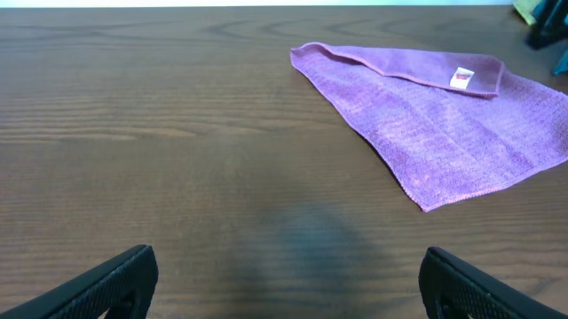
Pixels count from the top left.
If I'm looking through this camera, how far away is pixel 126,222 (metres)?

Pixel 126,222 sits about 0.239 metres away.

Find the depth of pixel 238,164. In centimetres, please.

Looks like 28.6 centimetres.

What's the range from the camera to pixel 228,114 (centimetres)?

Pixel 228,114 sits about 33.5 centimetres away.

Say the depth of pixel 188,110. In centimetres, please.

Roughly 33.7 centimetres from the viewpoint.

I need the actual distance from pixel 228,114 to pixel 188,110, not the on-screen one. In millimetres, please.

Estimated: 48 millimetres.

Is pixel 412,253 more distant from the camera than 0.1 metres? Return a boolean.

True

